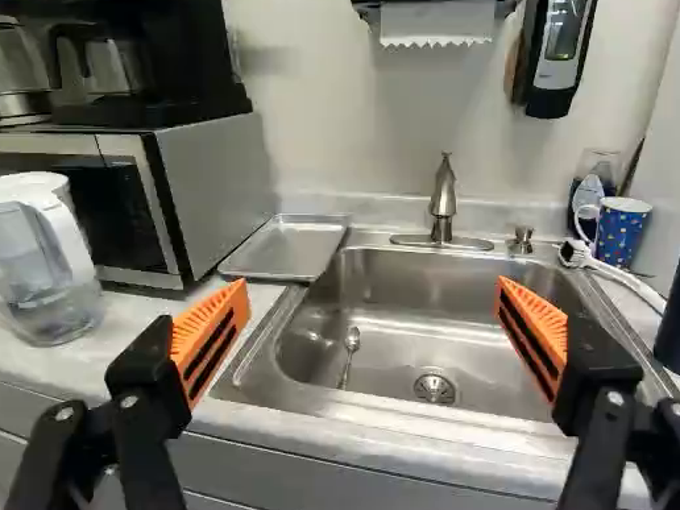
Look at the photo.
the counter near x=463, y=459 or the steel sink near x=397, y=327 nearer to camera
Answer:
the counter
What is the distance between the coffee maker near x=135, y=32 and the metal tray near x=287, y=248, measured point to point?
Answer:
0.527 m
Whats the length of the smaller patterned cup near x=621, y=231
Answer:
0.148 m
